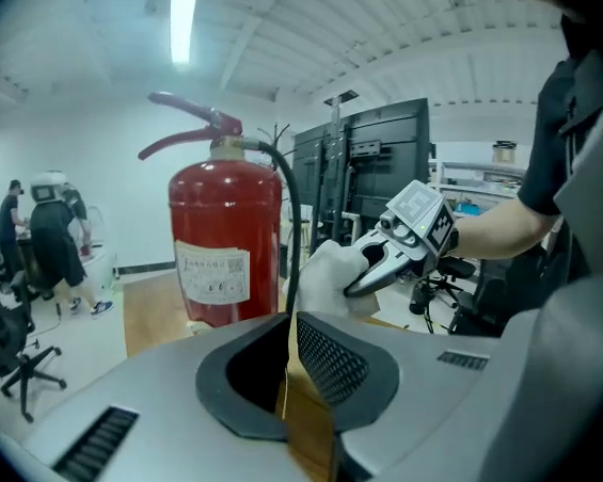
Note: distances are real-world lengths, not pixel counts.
Calculate the distance from the spot at pixel (358, 188) to the spot at pixel (265, 97). A rough figure will do.
=> 244cm
From the camera's viewpoint, is the spot at pixel (195, 264) closer in than the spot at pixel (288, 107)? Reply YES or NO.
=> YES
Estimate the distance from the camera to the spot at pixel (379, 138). A rough figure will do.
=> 80cm
Tell me which of the spot at pixel (358, 188) and the spot at pixel (329, 195) sits nearer to the lens.
=> the spot at pixel (358, 188)
Quick one: depth of the spot at pixel (265, 97)? A rough figure will do.
=> 201cm
what is distance between the spot at pixel (329, 195) and the spot at pixel (288, 107)
A rough figure will do.
=> 218cm
